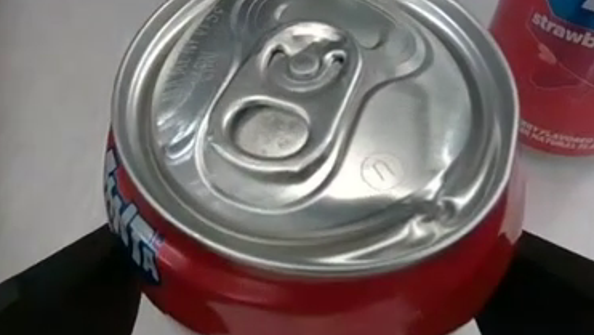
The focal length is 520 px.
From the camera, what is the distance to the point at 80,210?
0.657 ft

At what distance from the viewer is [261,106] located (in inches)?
3.11

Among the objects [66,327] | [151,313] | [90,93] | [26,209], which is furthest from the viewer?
[90,93]

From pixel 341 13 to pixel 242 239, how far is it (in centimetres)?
4.2

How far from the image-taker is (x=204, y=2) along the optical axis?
88 mm

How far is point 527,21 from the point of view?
0.578 feet

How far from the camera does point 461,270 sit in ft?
0.25

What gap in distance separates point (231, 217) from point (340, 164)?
0.057ft

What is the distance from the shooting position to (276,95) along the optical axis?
0.08 meters

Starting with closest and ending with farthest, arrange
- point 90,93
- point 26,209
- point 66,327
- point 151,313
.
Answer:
point 66,327
point 151,313
point 26,209
point 90,93

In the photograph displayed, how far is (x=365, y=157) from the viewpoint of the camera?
76 millimetres

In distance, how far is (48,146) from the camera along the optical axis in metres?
0.22

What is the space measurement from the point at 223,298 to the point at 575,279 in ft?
0.17

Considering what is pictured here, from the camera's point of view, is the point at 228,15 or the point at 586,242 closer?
the point at 228,15

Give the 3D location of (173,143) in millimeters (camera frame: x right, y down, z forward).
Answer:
(-19, -4, 76)

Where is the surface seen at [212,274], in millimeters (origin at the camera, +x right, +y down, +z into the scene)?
(-12, 15, 72)

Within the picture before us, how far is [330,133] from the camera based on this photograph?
7.8 cm

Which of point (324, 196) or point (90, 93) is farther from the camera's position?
point (90, 93)

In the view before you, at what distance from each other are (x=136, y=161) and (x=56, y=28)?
8.83 inches

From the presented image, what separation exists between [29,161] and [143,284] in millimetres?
163

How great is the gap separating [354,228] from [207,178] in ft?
0.07

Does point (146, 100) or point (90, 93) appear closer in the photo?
point (146, 100)

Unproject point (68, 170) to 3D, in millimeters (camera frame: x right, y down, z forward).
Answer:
(-97, 1, 211)
